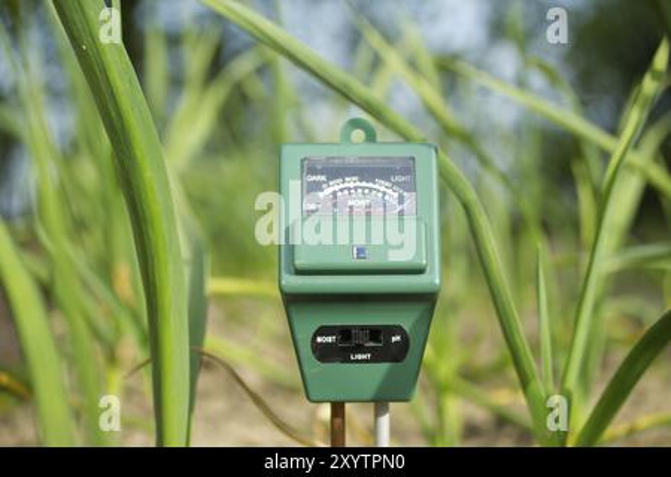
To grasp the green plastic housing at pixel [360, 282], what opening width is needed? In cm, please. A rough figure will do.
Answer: 6cm
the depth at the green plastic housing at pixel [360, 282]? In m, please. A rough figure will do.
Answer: 0.52m
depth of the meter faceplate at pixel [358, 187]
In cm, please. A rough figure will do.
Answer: 54cm
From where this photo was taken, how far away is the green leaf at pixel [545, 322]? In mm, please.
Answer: 590mm
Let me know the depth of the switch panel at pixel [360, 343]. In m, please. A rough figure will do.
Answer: 0.54m
